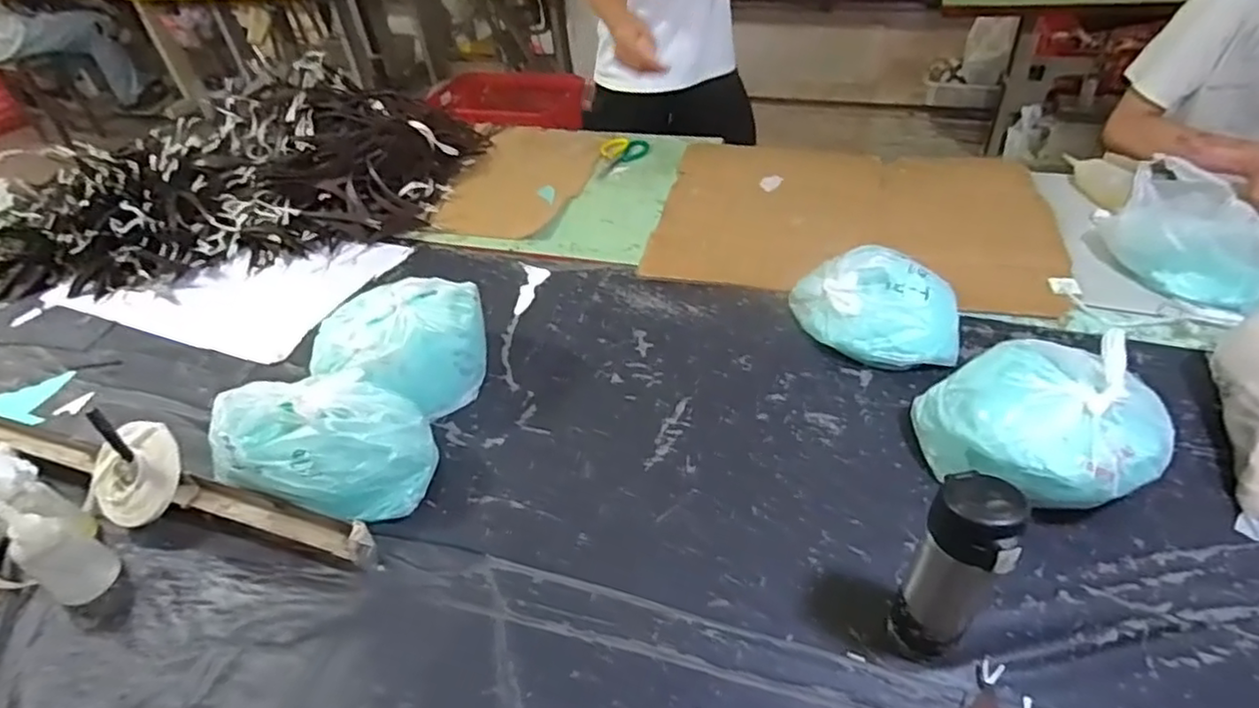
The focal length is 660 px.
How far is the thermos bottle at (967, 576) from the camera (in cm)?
57.4
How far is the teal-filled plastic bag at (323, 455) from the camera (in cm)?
80.3
